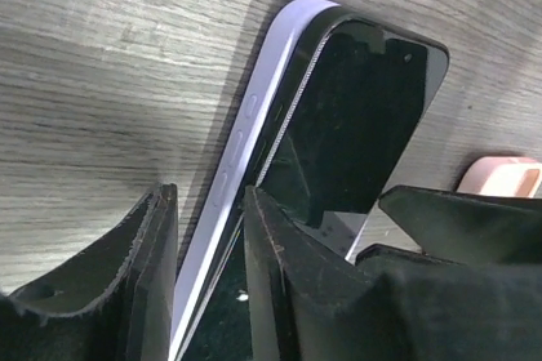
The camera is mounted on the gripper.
the phone at 361,80 less than 3 cm from the end effector fingertips
Options: Yes | No
No
